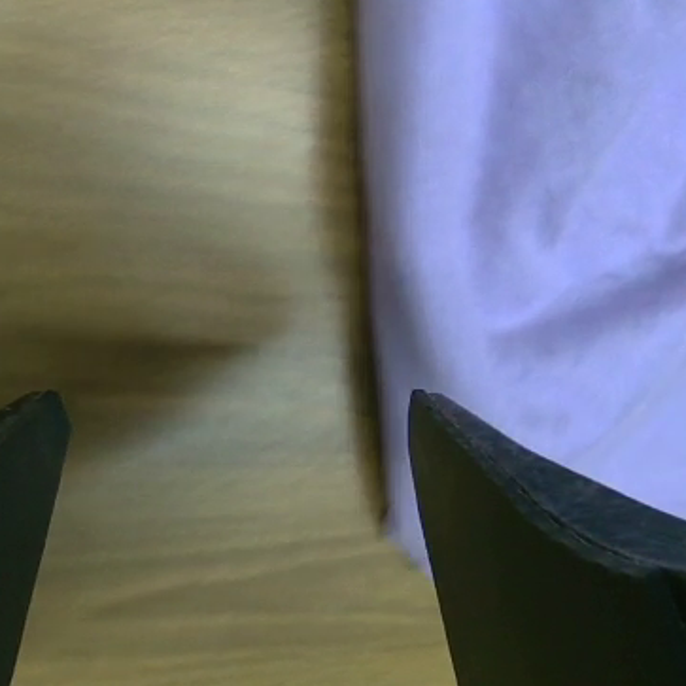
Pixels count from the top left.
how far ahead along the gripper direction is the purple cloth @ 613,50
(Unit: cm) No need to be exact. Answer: 9
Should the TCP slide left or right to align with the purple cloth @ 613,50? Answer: right
